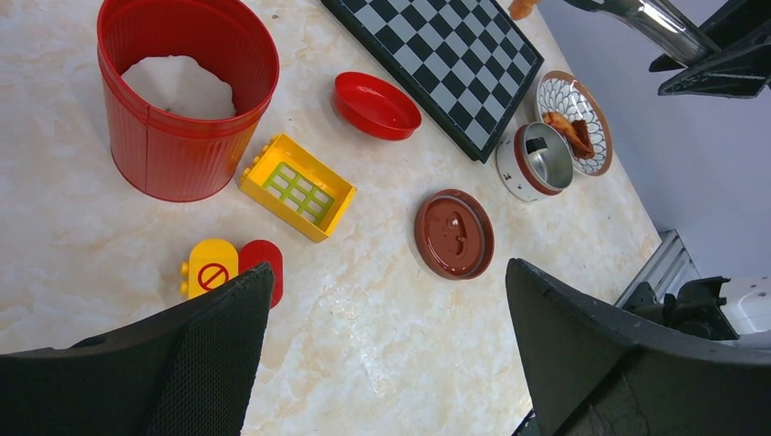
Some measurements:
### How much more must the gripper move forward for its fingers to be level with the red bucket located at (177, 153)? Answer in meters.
Roughly 0.124 m

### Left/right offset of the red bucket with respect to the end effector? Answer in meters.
0.147 m left

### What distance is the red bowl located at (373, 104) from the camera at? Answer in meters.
Roughly 0.495 m

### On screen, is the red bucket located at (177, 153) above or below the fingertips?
Above

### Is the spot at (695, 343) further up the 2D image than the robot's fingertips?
No

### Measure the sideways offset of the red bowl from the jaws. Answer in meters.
0.024 m left

